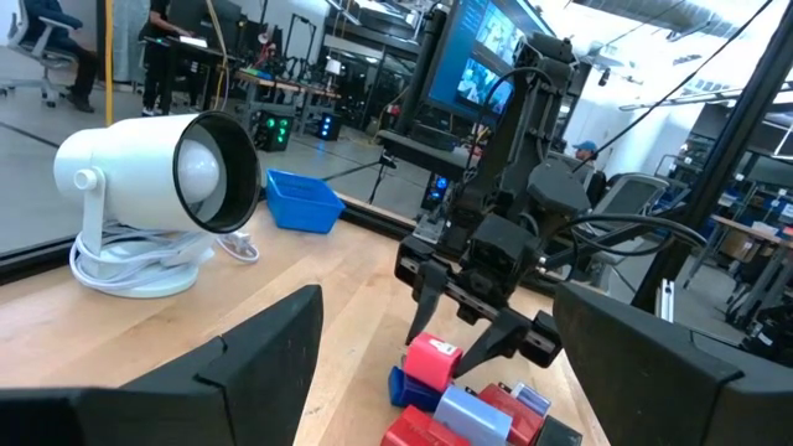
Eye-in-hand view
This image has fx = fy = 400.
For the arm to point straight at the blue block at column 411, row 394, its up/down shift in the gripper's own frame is 7 inches down.
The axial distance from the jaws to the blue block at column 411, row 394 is 7 inches.
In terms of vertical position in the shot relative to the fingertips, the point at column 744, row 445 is further down.
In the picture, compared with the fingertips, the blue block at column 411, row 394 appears lower.
